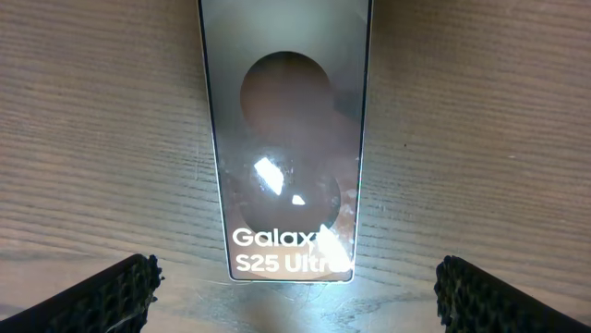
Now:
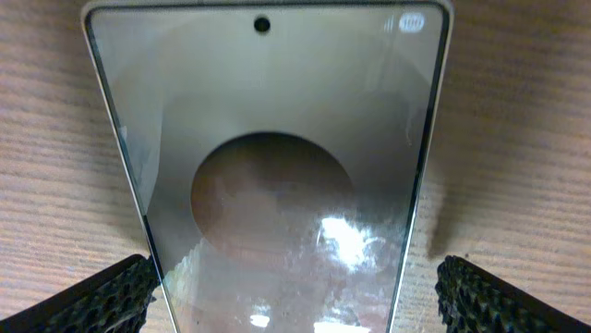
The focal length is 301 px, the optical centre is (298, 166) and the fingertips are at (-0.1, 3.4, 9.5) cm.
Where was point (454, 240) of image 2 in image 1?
[396, 132]
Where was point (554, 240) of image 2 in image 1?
[456, 133]
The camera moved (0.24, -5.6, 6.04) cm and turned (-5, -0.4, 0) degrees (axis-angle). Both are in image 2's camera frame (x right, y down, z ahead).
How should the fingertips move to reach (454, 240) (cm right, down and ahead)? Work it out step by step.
Match in image 1: (396, 132)
Lens distortion: small
Corrected for the turn = (396, 132) rotated by (5, 0.4, 0) degrees = (400, 105)
Disparity in y = 105 − 240 = -135 px
Pixels from centre = 105 − 166 = -61 px
Depth = (focal length × move down − pixels from centre × move ahead) ÷ disparity = (301 × (-5.6) − (-61) × 6.04) ÷ (-135) = (-1685.6 − (-368.44)) ÷ (-135) = -1317.16 ÷ (-135) = 9.8 cm
Right of the camera = (x − centre x) × depth ÷ focal length = (454 − 298) × 9.8 ÷ 301 = 5.1 cm
Down from the camera = (y − centre y) × depth ÷ focal length = (240 − 166) × 9.8 ÷ 301 = 2.4 cm
From the fingertips = (right, down, depth) − fingertips = (5.1, 2.4, 9.8) − (-0.1, 3.4, 9.5) = (5.2, -1.0, 0.3) cm
Between the fingers? no
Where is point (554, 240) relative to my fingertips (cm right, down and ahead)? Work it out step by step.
Match in image 1: (456, 133)
Lens distortion: small
Corrected for the turn = (456, 133) rotated by (5, 0.4, 0) degrees = (461, 106)
Disparity in y = 106 − 240 = -134 px
Pixels from centre = 106 − 166 = -60 px
Depth = (focal length × move down − pixels from centre × move ahead) ÷ disparity = (301 × (-5.6) − (-60) × 6.04) ÷ (-134) = (-1685.6 − (-362.4)) ÷ (-134) = -1323.2 ÷ (-134) = 9.9 cm
Right of the camera ≈ 8.6 cm
Down from the camera ≈ 2.4 cm
From the fingertips = (right, down, depth) − fingertips = (8.6, 2.4, 9.9) − (-0.1, 3.4, 9.5) = (8.7, -1.0, 0.4) cm
Between the fingers? no
